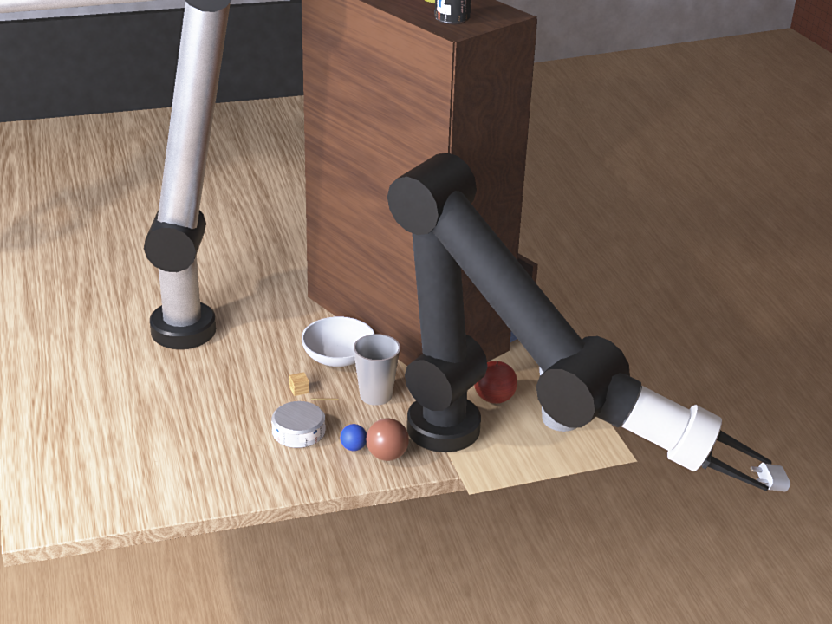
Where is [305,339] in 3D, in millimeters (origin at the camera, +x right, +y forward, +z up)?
(-192, 2301, -48)

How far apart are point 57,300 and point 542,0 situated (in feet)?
10.240

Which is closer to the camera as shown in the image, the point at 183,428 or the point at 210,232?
the point at 183,428

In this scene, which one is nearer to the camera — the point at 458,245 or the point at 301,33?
the point at 458,245

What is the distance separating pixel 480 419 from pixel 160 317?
2.017ft

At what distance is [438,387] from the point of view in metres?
2.033

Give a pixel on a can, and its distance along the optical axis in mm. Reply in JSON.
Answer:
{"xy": [298, 424], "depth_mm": 2094}

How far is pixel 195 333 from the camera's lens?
230.0cm

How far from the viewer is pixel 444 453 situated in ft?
6.883

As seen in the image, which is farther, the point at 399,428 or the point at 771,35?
the point at 771,35

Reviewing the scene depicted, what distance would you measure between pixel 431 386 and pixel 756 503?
4.401ft

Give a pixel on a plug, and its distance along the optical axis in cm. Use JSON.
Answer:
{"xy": [772, 477], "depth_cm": 177.3}

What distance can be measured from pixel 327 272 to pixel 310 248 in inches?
2.19

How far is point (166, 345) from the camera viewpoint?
230.8cm

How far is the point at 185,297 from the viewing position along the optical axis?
7.485 ft

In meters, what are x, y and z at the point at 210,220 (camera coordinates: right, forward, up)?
(-0.419, 2.691, 0.186)

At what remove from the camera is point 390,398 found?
220.7 cm

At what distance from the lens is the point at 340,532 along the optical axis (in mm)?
2969

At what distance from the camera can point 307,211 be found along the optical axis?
2.360m
